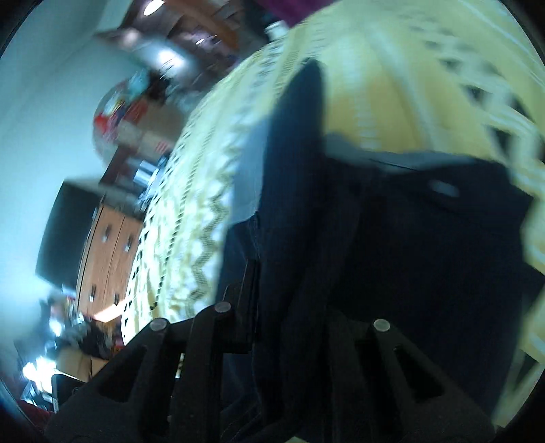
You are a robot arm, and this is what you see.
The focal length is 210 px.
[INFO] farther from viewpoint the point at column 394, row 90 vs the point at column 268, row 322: the point at column 394, row 90
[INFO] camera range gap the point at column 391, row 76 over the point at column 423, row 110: 0.042 m
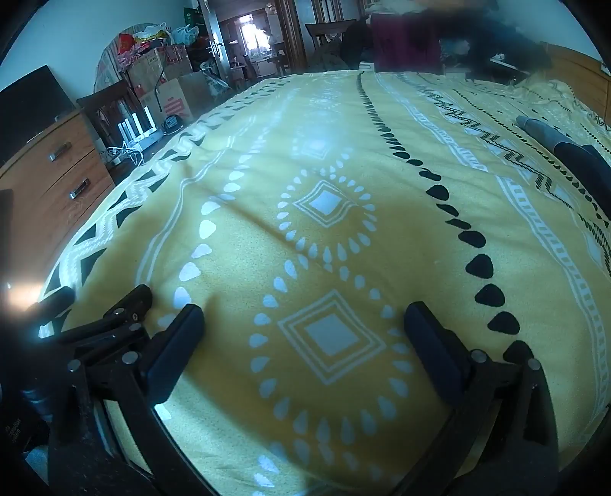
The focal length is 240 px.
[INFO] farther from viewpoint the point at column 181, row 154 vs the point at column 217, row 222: the point at column 181, row 154
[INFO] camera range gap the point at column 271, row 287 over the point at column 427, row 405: 0.058 m
